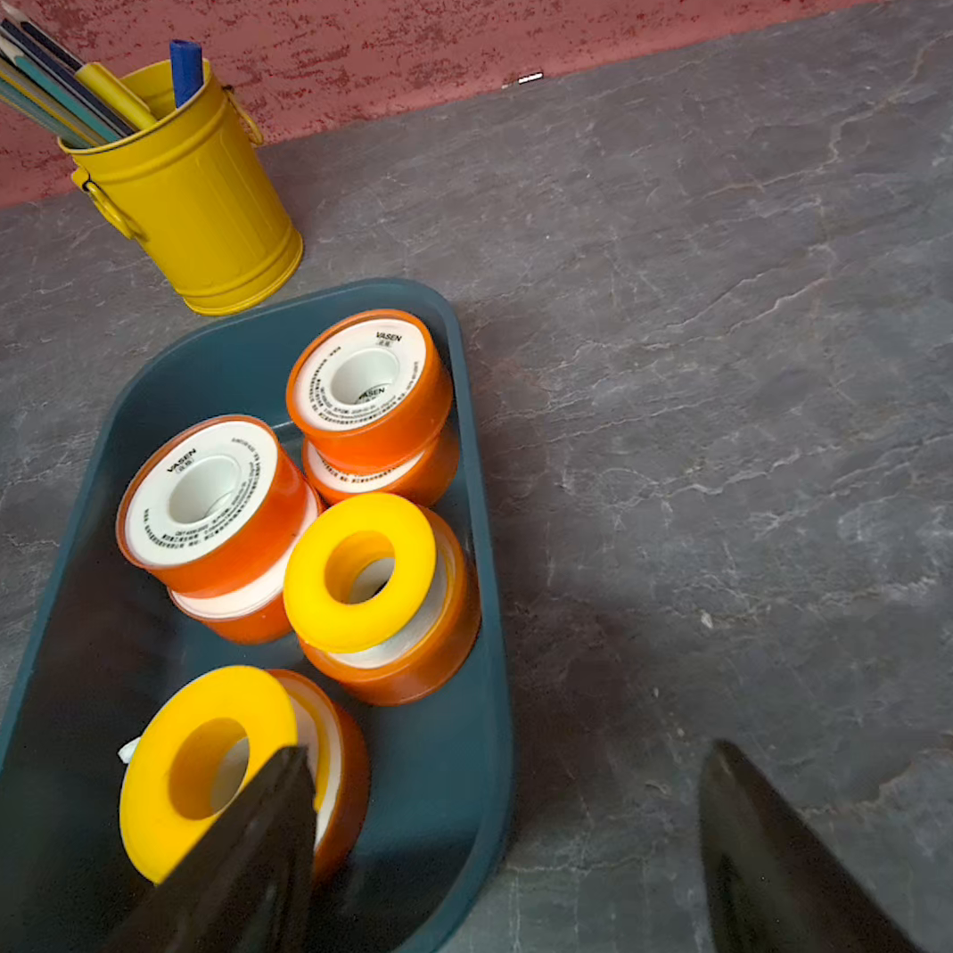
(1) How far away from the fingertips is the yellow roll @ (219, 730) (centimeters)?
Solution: My estimate: 14.4 centimeters.
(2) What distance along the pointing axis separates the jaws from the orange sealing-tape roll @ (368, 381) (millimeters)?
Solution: Roughly 201 millimeters.
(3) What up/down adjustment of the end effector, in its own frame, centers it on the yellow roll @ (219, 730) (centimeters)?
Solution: You'd move 8.1 centimeters down.
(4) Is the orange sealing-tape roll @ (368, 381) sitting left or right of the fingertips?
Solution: Going by the photo, left.
